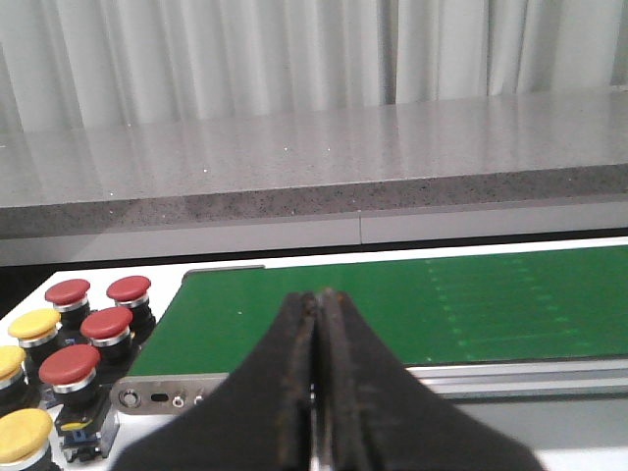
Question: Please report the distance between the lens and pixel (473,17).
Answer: about 108.8 centimetres

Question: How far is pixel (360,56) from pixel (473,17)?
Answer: about 26.4 centimetres

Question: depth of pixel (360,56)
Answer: about 110.9 centimetres

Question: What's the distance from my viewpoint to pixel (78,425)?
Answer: about 33.5 centimetres

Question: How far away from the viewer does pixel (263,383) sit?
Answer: about 7.6 centimetres

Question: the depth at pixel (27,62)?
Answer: about 106.7 centimetres

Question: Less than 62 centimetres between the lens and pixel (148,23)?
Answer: no

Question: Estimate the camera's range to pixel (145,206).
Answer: about 61.8 centimetres

